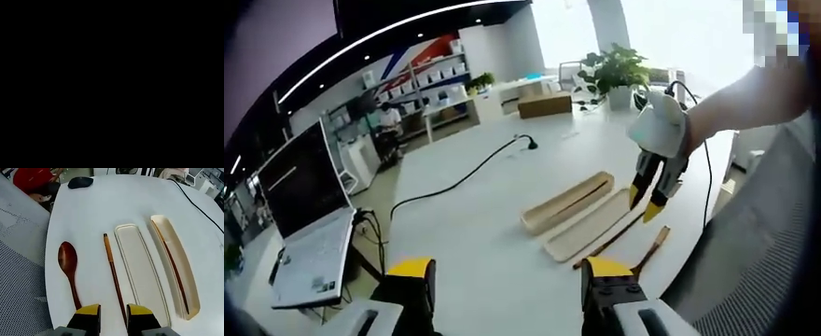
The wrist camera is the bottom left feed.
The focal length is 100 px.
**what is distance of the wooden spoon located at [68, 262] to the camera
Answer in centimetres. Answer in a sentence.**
Along the camera's viewing axis, the wooden spoon located at [68, 262] is 17.3 cm out.

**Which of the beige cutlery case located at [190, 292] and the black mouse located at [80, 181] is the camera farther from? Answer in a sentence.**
Of the beige cutlery case located at [190, 292] and the black mouse located at [80, 181], the more distant from the viewpoint is the black mouse.

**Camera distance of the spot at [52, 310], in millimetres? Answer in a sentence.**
The depth of the spot at [52, 310] is 143 mm.

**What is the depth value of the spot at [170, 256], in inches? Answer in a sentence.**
Seen from the camera, the spot at [170, 256] lies at a depth of 7.4 in.

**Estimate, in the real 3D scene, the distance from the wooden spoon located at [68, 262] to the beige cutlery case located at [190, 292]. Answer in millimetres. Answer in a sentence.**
As the crow flies, the wooden spoon located at [68, 262] to the beige cutlery case located at [190, 292] is 251 mm.

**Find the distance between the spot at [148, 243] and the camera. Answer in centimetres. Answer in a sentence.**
From where the picture was taken, the spot at [148, 243] is about 20.8 cm away.

